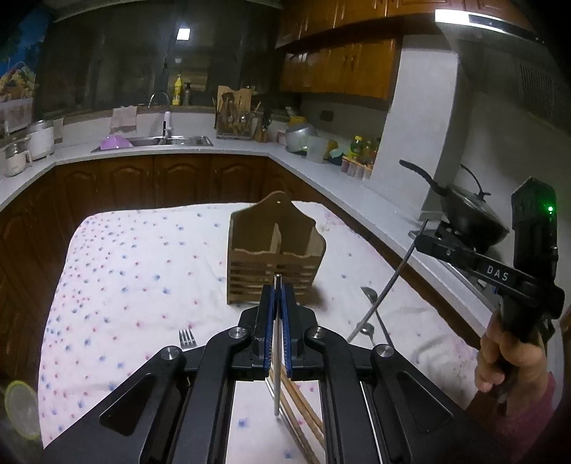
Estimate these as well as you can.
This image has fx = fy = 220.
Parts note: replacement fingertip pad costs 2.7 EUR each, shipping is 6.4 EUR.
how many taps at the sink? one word One
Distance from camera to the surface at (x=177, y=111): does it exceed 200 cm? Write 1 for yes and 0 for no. 0
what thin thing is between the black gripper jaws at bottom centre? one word Stick
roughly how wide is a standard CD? A standard CD is about 12 cm across.
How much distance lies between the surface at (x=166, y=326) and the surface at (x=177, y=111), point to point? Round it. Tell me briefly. Around 166 cm, point to point.
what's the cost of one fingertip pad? 2.7 EUR each
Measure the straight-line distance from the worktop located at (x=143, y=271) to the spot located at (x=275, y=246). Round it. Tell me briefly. ~27 cm
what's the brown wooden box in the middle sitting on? The brown wooden box is on the table with the white spotted cloth.
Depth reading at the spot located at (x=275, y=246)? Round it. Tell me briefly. It's about 32 cm away.
